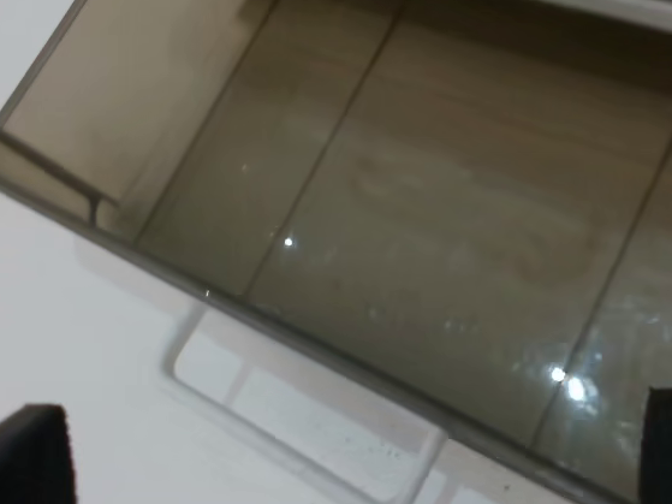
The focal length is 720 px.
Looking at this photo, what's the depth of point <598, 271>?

Depth: 286 millimeters.

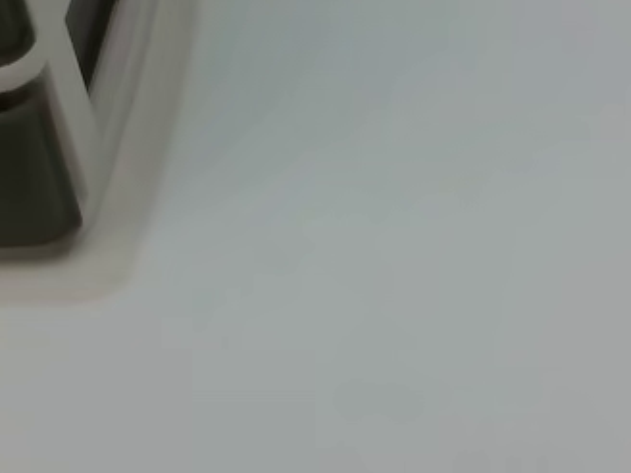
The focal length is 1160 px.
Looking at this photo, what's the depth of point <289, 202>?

Depth: 533 millimeters.

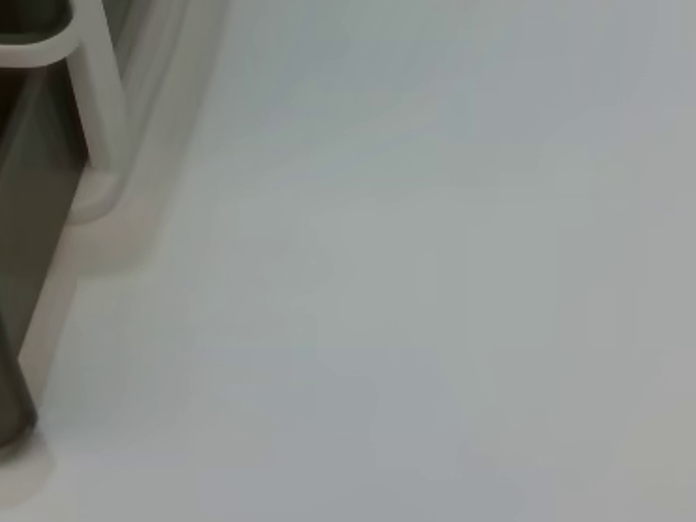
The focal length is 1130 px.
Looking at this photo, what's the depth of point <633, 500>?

Depth: 423 millimeters.

